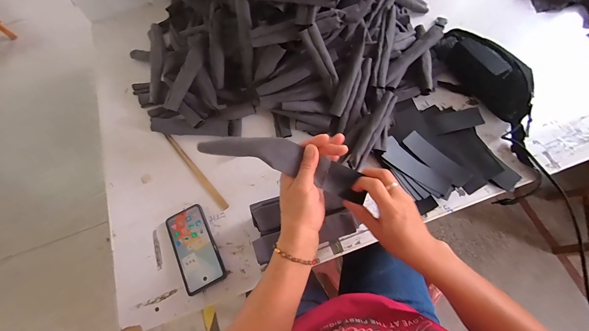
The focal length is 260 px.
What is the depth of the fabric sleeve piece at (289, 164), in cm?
37.3
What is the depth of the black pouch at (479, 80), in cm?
61.8
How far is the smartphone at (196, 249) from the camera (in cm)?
53.2
